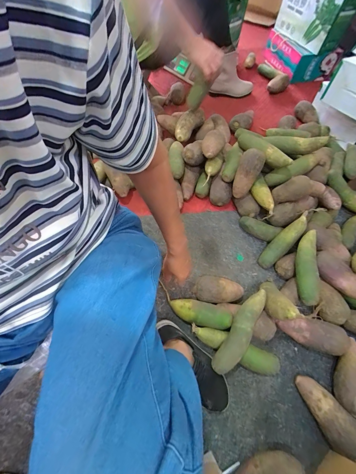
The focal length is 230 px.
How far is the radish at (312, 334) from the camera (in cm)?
60.2
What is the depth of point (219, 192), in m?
0.787
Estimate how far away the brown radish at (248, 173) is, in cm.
75.9
